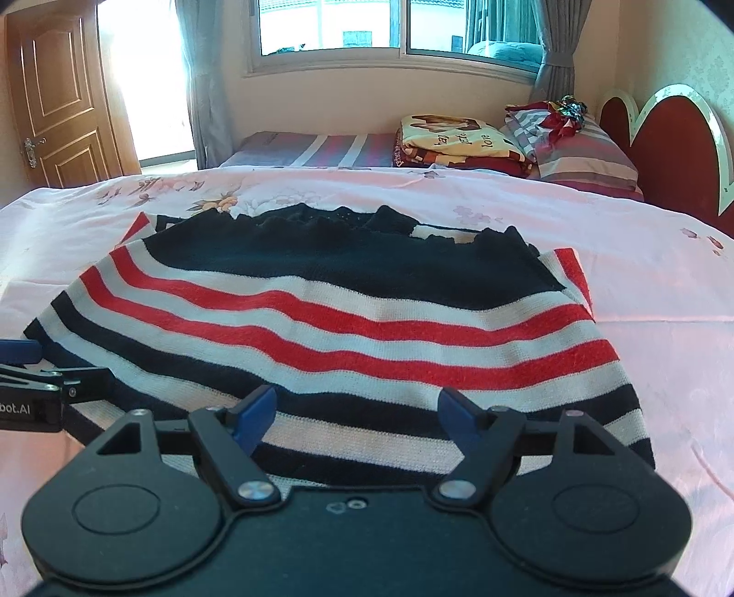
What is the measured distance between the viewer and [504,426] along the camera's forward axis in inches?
3.26

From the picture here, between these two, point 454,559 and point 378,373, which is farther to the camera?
point 378,373

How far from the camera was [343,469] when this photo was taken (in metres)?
0.14

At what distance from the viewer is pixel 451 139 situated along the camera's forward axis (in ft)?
3.68

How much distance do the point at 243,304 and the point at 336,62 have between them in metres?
1.75

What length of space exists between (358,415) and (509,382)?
0.280ft

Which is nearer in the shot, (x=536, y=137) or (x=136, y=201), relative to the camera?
(x=136, y=201)

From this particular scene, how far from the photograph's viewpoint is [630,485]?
4.7 cm

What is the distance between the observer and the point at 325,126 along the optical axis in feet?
5.27

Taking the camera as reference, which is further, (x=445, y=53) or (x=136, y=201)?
(x=445, y=53)

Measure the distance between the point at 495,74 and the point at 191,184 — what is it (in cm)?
166.4

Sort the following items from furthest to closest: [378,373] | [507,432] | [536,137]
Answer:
[536,137] > [378,373] > [507,432]

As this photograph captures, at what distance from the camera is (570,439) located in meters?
0.07

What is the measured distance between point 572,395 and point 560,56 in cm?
185.1

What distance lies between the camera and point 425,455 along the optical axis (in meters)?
0.15

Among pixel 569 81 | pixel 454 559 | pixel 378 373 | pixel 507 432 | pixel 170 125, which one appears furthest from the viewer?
pixel 170 125

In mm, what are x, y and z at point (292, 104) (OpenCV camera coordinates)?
(-360, -1112, 1549)

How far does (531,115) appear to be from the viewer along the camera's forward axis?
44.97 inches

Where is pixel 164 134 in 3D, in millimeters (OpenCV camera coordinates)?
(-1739, -1587, 2355)

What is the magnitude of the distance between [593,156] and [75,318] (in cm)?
139.6

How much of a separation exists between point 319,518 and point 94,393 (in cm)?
17.0

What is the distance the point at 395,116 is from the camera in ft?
5.03

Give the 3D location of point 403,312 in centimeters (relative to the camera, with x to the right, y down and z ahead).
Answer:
(2.7, -0.1, 21.5)
